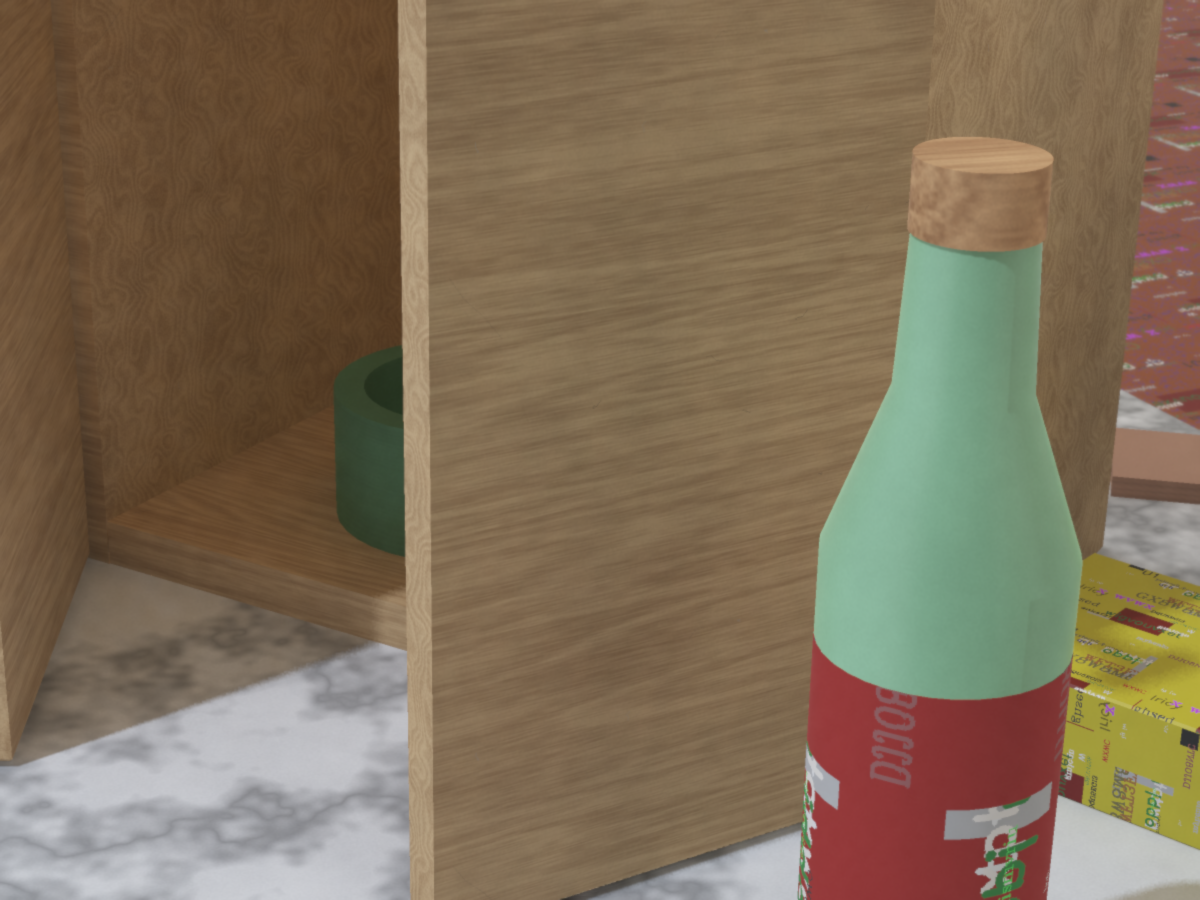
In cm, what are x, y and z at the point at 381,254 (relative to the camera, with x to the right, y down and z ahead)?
(-8.9, -8.0, 95.5)

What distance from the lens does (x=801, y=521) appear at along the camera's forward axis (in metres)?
0.643

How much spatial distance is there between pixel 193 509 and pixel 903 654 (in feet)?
1.295

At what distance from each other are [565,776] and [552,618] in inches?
1.92

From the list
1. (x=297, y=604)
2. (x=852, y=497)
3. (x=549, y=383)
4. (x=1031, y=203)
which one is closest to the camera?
(x=1031, y=203)

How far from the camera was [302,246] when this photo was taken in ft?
2.973

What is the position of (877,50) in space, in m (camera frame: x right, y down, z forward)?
(0.071, -0.103, 0.602)

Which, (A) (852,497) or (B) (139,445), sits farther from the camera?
(B) (139,445)

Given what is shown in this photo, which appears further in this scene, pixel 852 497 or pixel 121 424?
pixel 121 424

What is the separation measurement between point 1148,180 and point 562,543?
4.454m

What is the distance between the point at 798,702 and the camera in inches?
26.23

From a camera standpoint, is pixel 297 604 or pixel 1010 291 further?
pixel 297 604

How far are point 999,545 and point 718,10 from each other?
15.4cm

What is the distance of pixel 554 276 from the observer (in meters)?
0.573

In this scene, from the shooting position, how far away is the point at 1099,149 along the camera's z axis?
768 mm

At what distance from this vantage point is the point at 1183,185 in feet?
15.864

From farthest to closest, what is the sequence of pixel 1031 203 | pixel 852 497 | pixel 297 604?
1. pixel 297 604
2. pixel 852 497
3. pixel 1031 203

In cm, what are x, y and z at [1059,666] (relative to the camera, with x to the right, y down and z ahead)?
(10.4, 4.9, 52.9)

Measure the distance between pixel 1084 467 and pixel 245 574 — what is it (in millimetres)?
297

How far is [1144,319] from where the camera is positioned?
404.2cm

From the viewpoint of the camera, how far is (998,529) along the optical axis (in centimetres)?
51.0

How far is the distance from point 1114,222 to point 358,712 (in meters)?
0.305

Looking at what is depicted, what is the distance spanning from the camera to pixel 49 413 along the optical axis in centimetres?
76.7
